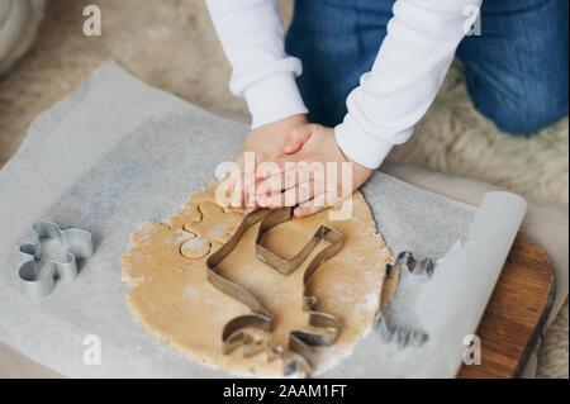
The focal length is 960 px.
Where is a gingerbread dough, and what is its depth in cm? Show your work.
Pixel: (208, 308)
Endpoints: (124, 280), (383, 280)
Size in the image = 383 - 124 = 259 px
Physical size ≈ 25.5 cm
Depth = focal length · physical size / size in the image = 960 · 25.5 / 259 = 94.5 cm
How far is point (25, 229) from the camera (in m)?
1.00
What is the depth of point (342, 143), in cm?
103.2
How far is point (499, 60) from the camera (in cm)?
124.4
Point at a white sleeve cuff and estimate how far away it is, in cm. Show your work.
Pixel: (361, 145)
Endpoints: (336, 127), (383, 160)
Size in the image = √((383 - 336)² + (160 - 127)²) = 57 px
Physical size ≈ 6.1 cm
Depth = focal length · physical size / size in the image = 960 · 6.1 / 57 = 102.7 cm
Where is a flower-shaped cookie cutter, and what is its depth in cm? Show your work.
Pixel: (56, 266)
Endpoints: (20, 288), (85, 231)
Size in the image = √((85 - 20)² + (288 - 231)²) = 86 px
Physical size ≈ 8.6 cm
Depth = focal length · physical size / size in the image = 960 · 8.6 / 86 = 96.0 cm
